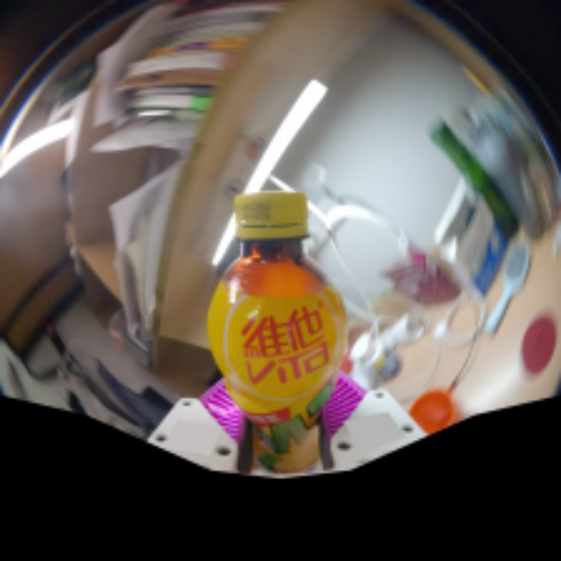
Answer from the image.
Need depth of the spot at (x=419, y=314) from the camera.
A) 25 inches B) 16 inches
B) 16 inches
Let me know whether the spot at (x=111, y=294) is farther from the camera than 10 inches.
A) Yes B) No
A) Yes
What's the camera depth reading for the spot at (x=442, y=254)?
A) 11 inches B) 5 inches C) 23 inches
A) 11 inches
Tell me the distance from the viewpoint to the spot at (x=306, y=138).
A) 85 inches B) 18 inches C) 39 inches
B) 18 inches
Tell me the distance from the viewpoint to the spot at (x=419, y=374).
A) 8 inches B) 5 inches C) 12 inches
C) 12 inches
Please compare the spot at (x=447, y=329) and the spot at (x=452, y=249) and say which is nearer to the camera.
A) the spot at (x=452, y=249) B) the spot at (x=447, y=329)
A) the spot at (x=452, y=249)
